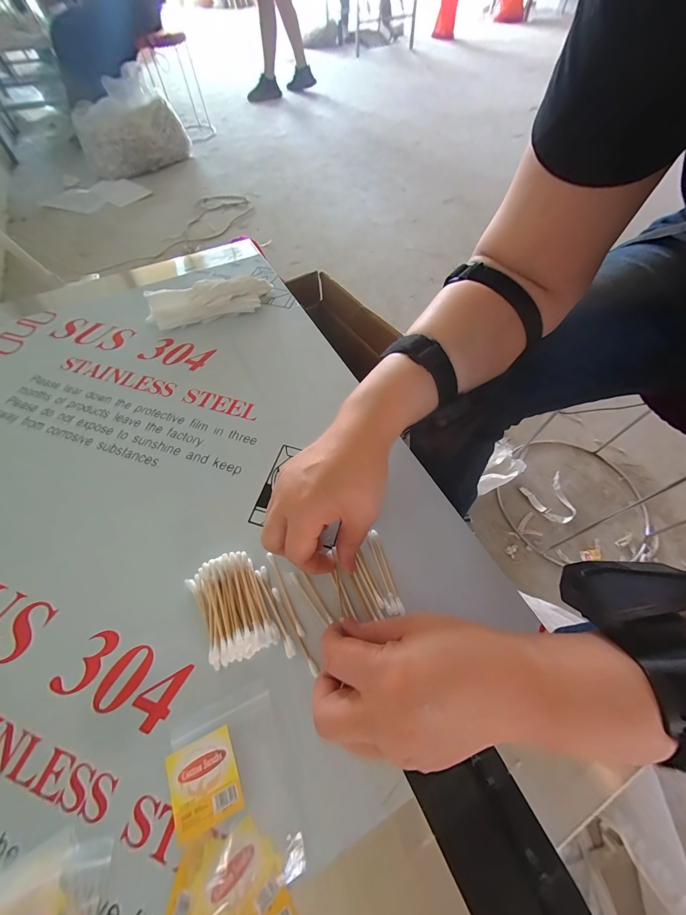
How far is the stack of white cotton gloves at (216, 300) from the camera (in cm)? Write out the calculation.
Edges: (150, 313), (272, 287)
Real size ≈ 17.8 cm
Apparent size = √((272 - 150)² + (313 - 287)²) = 125 px
Focal length ≈ 310 px
Distance = focal length · real size / apparent size = 310 · 17.8 / 125 = 44.1 cm
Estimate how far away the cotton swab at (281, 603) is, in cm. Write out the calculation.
Edges: (277, 566), (293, 654)
Real size ≈ 7.4 cm
Apparent size = √((293 - 277)² + (654 - 566)²) = 89 px
Distance = focal length · real size / apparent size = 310 · 7.4 / 89 = 25.8 cm
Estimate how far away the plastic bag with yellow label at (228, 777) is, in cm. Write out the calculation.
Edges: (247, 700), (273, 836)
Real size ≈ 9.0 cm
Apparent size = √((273 - 247)² + (836 - 700)²) = 138 px
Distance = focal length · real size / apparent size = 310 · 9.0 / 138 = 20.2 cm
